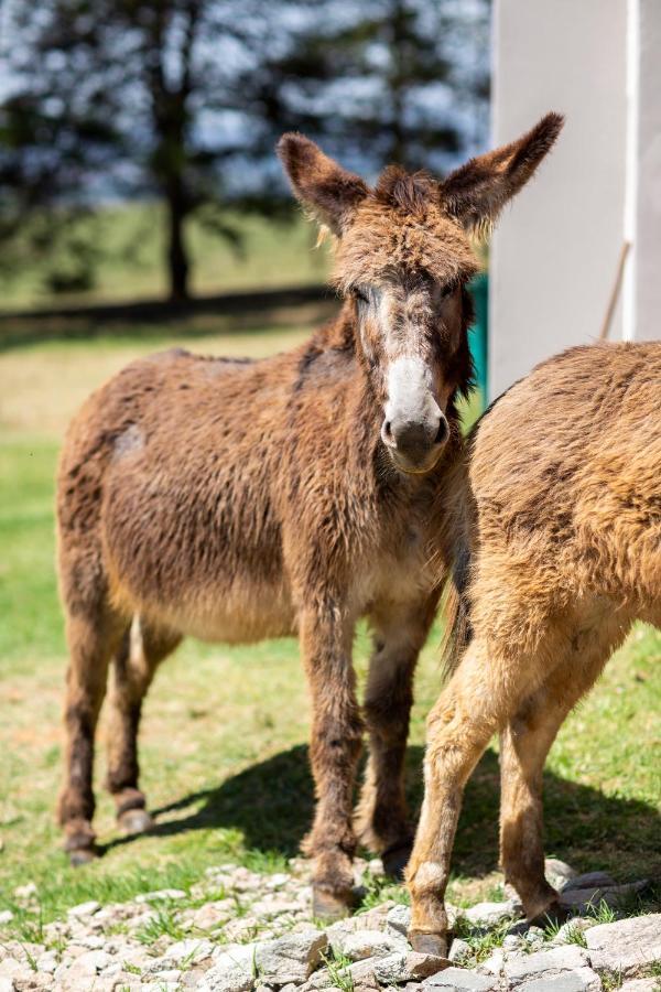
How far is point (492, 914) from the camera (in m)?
4.46
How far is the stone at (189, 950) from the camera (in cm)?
455.1
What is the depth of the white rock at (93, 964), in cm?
451.2
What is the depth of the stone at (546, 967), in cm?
383.2
